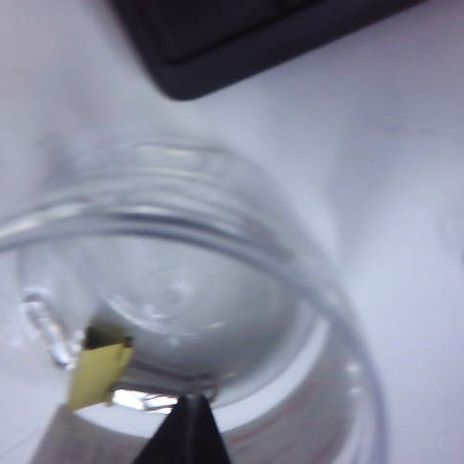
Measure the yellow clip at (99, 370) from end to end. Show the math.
True span ≈ 2.5 cm
Edge pixels: (89, 405), (113, 329)
Apparent span = √((113 - 89)² + (405 - 329)²) = 80 px
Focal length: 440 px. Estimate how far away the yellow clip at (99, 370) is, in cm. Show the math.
Distance = focal length · true span / apparent span = 440 · 2.5 / 80 = 13.8 cm
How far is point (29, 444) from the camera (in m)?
0.163
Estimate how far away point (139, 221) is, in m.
0.128
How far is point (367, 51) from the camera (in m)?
0.116
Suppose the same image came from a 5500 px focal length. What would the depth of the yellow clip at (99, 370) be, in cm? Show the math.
Distance = focal length · true span / apparent span = 5500 · 2.5 / 80 = 171.9 cm
